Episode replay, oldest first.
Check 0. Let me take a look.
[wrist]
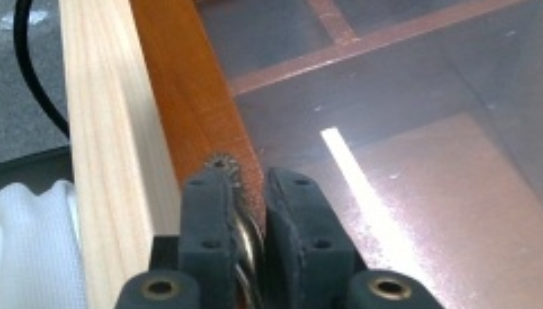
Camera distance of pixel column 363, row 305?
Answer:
About 0.068 metres.
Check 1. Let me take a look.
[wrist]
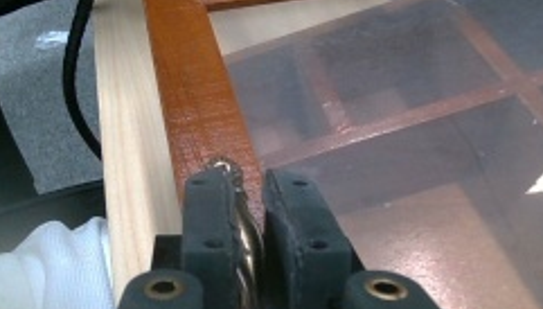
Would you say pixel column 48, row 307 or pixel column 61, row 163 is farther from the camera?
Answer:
Pixel column 61, row 163.
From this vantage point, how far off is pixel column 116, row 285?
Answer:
About 0.226 metres.
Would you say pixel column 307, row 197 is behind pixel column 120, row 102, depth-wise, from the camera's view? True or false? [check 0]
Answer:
False.
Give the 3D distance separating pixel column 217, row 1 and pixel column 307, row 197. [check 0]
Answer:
About 0.120 metres.
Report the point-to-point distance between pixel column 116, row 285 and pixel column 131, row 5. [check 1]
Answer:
About 0.230 metres.
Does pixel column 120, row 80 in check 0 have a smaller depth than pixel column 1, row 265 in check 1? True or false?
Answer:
True.
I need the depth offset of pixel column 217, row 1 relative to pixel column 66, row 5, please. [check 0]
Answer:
About -0.108 metres.
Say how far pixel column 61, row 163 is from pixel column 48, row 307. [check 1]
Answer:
About 1.048 metres.
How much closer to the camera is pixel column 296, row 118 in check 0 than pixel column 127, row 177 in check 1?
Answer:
0.095 metres.
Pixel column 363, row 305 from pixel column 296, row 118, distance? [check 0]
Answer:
About 0.108 metres.
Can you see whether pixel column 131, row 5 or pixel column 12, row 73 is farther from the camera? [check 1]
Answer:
Pixel column 12, row 73.
